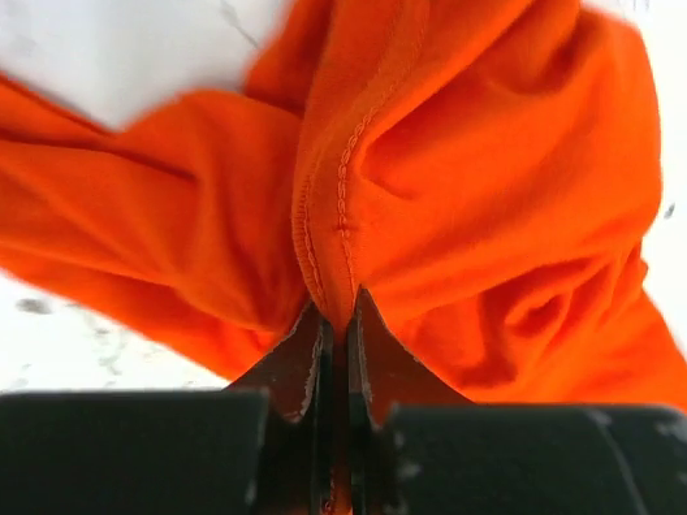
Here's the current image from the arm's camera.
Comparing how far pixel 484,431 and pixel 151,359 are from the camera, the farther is pixel 151,359.
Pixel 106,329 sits 21 centimetres from the camera.
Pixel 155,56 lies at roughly 18 centimetres from the camera.
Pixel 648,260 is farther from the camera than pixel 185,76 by 5 centimetres.
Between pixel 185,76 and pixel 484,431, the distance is 18 centimetres.
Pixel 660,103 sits 20 centimetres from the camera.
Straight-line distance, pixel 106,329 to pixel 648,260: 23 centimetres.
